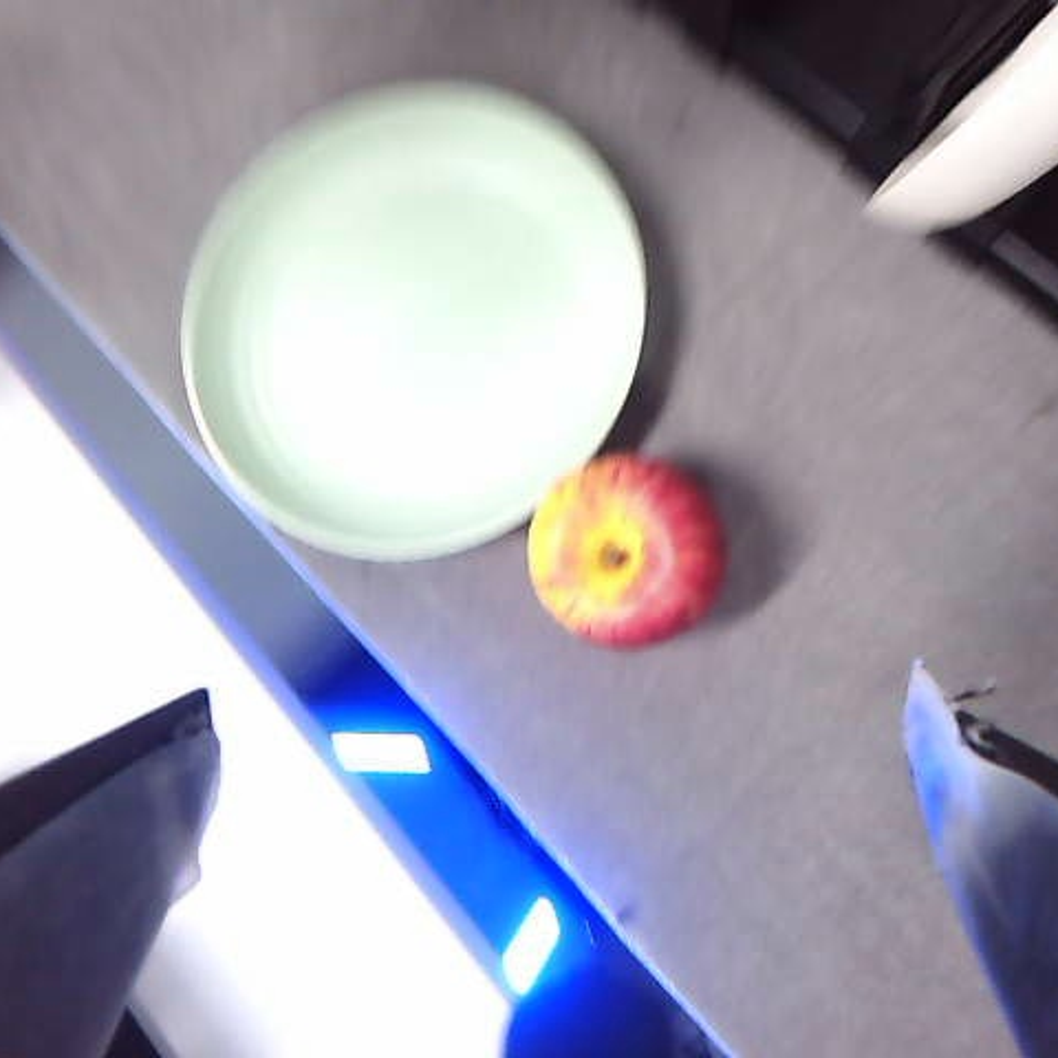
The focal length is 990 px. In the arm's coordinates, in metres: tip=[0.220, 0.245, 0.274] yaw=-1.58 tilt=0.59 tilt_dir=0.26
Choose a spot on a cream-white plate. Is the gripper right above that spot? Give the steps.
Cream-white plate: pixel (1039, 100)
Where the gripper would land: (685, 724)
Error right in the picture: about 0.099 m
Error up in the picture: about 0.153 m
Picture right, in the arm's axes = (cos(yaw), sin(yaw)) = (cos(-1.58), sin(-1.58)) = (-0.009, -1.000)
Picture up, in the arm's axes = (-sin(yaw), cos(yaw)) = (1.000, -0.009)
Move = error right * picture right + error up * picture up = 0.099 * (-0.009, -1.000) + 0.153 * (1.000, -0.009) = (0.152, -0.100) m
Target = tip + move = (0.220, 0.245) + (0.152, -0.100) = (0.372, 0.145) m
Distance to move = sqrt(0.152^2 + (-0.100)^2) = 0.182 m
Lined up (within 0.02 m)? 0.182 >= 0.02, so no
